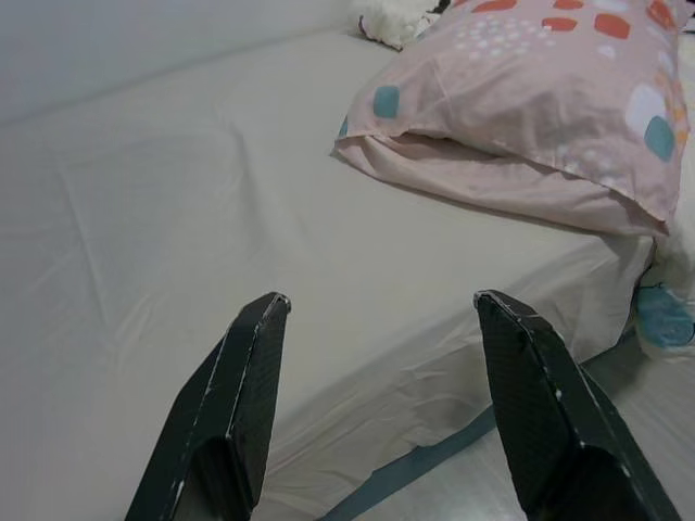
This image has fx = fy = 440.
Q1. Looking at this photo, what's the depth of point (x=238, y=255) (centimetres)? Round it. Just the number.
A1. 53

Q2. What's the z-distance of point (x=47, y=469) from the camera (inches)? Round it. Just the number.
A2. 16

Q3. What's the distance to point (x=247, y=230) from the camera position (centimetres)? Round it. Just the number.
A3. 55

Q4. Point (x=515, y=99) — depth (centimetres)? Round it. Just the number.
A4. 51

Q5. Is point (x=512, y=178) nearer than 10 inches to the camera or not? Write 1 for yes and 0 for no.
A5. 0

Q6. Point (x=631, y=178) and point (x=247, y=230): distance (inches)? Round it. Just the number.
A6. 18

